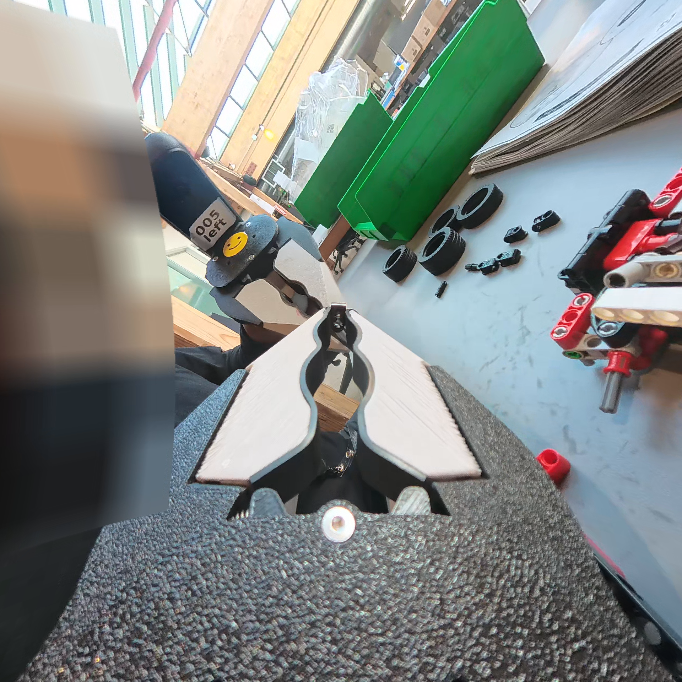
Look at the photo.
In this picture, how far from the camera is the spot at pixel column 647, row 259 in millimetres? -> roughly 95 mm
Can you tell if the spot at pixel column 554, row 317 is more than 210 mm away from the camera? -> no
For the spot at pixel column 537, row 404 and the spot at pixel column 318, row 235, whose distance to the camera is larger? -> the spot at pixel column 318, row 235
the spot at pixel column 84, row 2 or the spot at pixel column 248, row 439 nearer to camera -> the spot at pixel column 248, row 439
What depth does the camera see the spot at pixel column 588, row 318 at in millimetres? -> roughly 117 mm
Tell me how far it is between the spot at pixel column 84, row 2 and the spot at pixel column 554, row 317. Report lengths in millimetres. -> roughly 6578 mm
